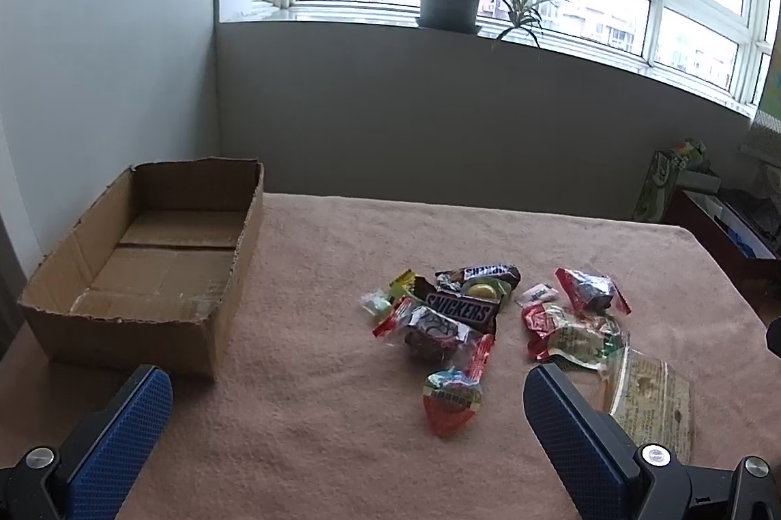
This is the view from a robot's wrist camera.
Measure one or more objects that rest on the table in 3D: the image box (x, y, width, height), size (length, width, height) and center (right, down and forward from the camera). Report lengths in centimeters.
- red snack package: [422, 335, 73, 103]; [8.9, 3.7, 1.8]; [5.8, 9.0, 29.3] cm

